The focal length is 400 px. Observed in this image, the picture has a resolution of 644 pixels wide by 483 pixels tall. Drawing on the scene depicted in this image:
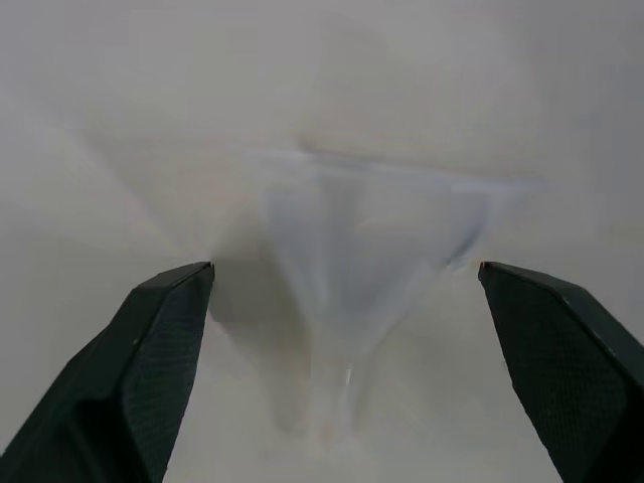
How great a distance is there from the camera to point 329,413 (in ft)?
0.356

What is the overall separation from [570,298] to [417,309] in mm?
41

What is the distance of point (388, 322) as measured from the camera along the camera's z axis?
10.6 cm

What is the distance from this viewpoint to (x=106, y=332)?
64mm

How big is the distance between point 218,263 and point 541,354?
0.075 m

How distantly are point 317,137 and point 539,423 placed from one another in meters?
0.078

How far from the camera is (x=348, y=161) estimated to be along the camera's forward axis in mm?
99

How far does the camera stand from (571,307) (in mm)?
68

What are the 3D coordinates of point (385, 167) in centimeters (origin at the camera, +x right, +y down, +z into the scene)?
(1.6, -1.9, 10.0)

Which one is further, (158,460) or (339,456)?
(339,456)

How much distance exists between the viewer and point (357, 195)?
100 millimetres

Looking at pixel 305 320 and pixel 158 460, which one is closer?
pixel 158 460

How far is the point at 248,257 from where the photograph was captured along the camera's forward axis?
10.1cm

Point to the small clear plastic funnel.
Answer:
(362, 262)

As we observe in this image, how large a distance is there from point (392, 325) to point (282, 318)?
0.030 m

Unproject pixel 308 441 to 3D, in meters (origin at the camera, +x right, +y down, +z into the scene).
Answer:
(-0.003, 0.054, 0.109)

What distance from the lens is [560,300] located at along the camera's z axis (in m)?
0.070
